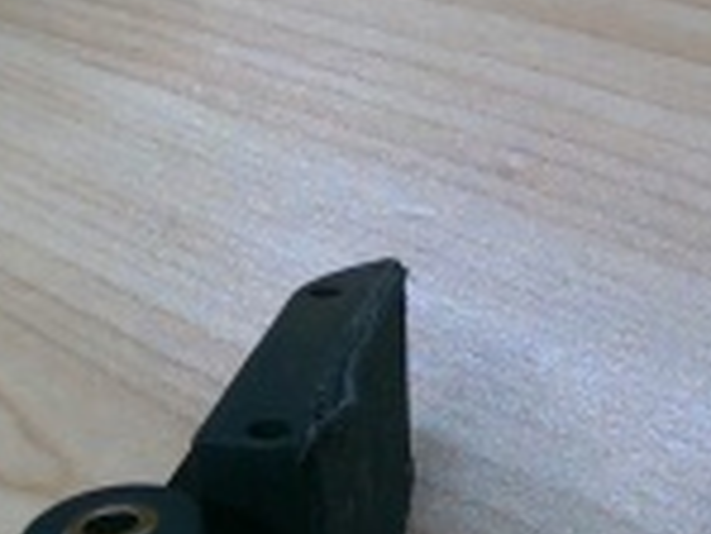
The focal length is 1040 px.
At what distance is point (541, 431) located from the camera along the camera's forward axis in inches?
4.24

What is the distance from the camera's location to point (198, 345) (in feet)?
0.396

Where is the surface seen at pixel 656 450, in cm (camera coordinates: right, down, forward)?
(3.1, 1.9, 10.4)

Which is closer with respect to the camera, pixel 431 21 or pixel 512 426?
pixel 512 426

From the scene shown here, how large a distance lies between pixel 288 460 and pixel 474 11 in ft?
0.295

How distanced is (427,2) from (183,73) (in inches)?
1.32

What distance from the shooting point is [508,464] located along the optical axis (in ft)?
0.349

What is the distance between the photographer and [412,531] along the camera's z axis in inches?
4.12

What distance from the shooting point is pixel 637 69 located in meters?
0.132

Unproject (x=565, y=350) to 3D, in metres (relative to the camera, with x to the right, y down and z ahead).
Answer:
(0.023, 0.009, 0.112)

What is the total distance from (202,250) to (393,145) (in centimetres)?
2.6

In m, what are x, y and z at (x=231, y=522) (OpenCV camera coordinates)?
(-0.008, 0.017, 0.071)

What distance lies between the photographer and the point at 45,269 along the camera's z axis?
130 millimetres

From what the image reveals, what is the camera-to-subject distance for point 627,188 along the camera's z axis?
0.402 feet

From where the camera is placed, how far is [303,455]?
68 millimetres

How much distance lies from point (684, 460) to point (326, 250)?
0.048 m

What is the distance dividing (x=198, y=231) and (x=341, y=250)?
17mm

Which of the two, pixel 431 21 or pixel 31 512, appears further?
pixel 431 21

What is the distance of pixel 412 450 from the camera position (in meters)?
0.110

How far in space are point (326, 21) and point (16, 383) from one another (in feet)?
0.200
